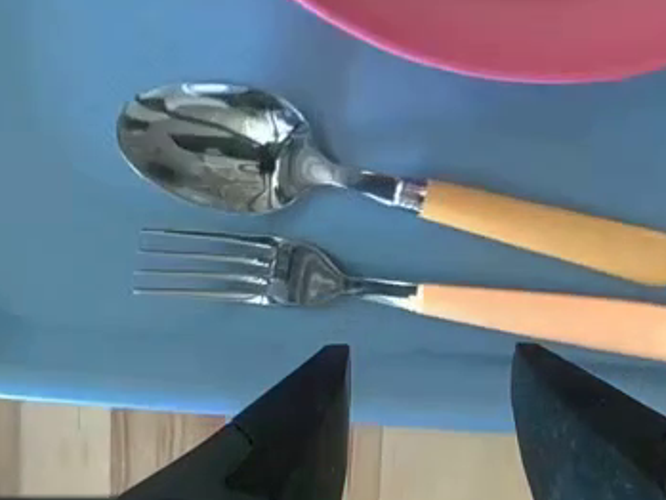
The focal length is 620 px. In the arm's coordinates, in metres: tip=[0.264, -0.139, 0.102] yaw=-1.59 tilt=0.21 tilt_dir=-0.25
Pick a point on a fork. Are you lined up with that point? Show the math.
Fork: pixel (256, 270)
Spot straight below the gripper: (397, 277)
Offset right in the picture: about -0.049 m
Offset up in the picture: about 0.003 m
Picture right, in the arm's axes = (cos(yaw), sin(yaw)) = (cos(-1.59), sin(-1.59)) = (-0.019, -1.000)
Picture up, in the arm's axes = (-sin(yaw), cos(yaw)) = (1.000, -0.019)
Move = offset right * picture right + offset up * picture up = -0.049 * (-0.019, -1.000) + 0.003 * (1.000, -0.019) = (0.004, 0.049) m
Goal = tip + move = (0.264, -0.139) + (0.004, 0.049) = (0.268, -0.090) m
Length of the move = sqrt(0.004^2 + 0.049^2) = 0.049 m
Lined up (within 0.02 m)? 0.049 >= 0.02, so no
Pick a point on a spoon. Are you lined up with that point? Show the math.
Spoon: pixel (214, 138)
Spot straight below the gripper: (397, 277)
Offset right in the picture: about -0.059 m
Offset up in the picture: about 0.048 m
Picture right, in the arm's axes = (cos(yaw), sin(yaw)) = (cos(-1.59), sin(-1.59)) = (-0.019, -1.000)
Picture up, in the arm's axes = (-sin(yaw), cos(yaw)) = (1.000, -0.019)
Move = offset right * picture right + offset up * picture up = -0.059 * (-0.019, -1.000) + 0.048 * (1.000, -0.019) = (0.049, 0.058) m
Goal = tip + move = (0.264, -0.139) + (0.049, 0.058) = (0.313, -0.081) m
Length of the move = sqrt(0.049^2 + 0.058^2) = 0.076 m
Lined up (within 0.02 m)? 0.076 >= 0.02, so no
